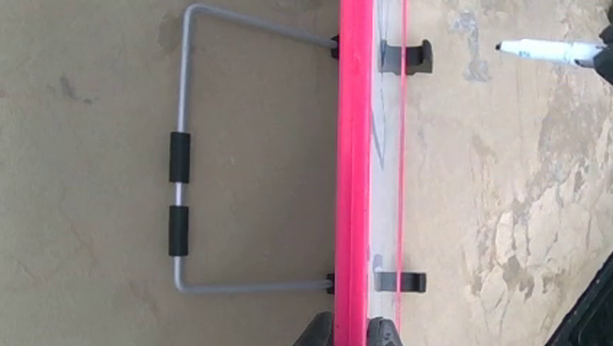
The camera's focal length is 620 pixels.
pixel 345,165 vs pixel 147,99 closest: Pixel 345,165.
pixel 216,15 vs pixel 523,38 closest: Pixel 216,15.
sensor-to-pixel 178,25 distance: 0.348 m.
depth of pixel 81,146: 0.317 m.
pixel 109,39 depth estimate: 0.327 m.
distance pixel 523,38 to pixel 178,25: 0.306 m.
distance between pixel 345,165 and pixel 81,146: 0.230 m.
